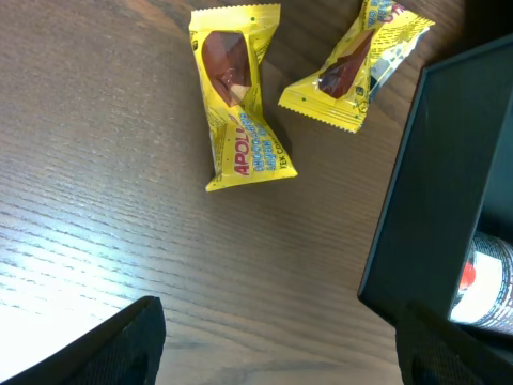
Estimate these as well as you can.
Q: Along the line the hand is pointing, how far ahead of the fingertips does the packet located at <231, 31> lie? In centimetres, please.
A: about 14.4 cm
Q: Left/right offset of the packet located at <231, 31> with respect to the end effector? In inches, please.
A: left by 1.0 in
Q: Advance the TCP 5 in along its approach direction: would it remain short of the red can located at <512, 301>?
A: nope
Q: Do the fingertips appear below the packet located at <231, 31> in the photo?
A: yep
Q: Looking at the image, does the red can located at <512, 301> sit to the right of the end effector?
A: yep
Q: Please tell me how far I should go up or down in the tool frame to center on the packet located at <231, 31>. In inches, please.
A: up by 2.7 in
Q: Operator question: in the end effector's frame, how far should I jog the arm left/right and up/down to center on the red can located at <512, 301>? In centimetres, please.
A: right by 14.4 cm / down by 8.0 cm
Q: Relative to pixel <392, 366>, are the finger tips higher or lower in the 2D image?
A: higher
